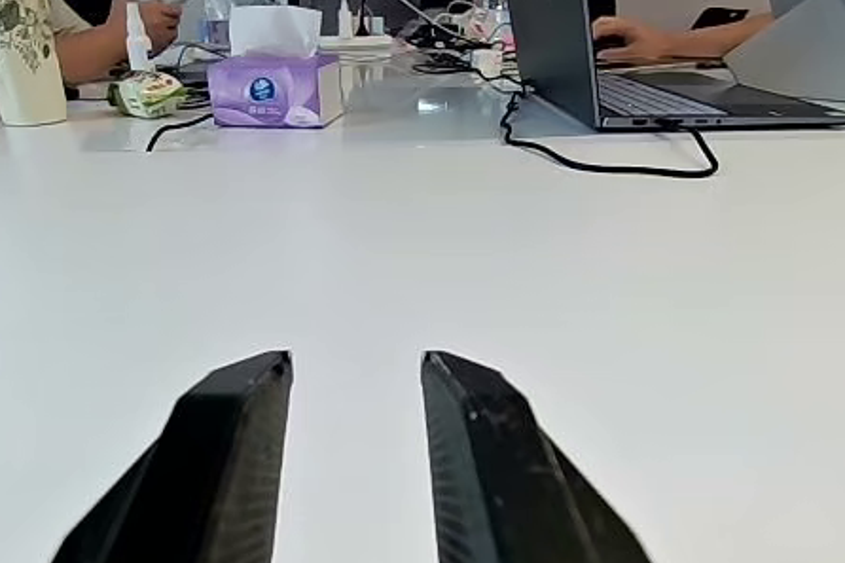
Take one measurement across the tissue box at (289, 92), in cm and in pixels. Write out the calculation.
Real size ≈ 14.3 cm
Opposite edges: (211, 94), (342, 91)
Apparent size = √((342 - 211)² + (94 - 91)²) = 131 px
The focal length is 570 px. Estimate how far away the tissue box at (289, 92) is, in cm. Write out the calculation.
Distance = focal length · real size / apparent size = 570 · 14.3 / 131 = 62.2 cm
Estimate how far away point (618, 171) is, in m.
0.433
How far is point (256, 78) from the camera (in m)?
0.593
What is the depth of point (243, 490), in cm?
6.8
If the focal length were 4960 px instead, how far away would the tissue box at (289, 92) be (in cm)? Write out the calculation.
Distance = focal length · real size / apparent size = 4960 · 14.3 / 131 = 541.4 cm
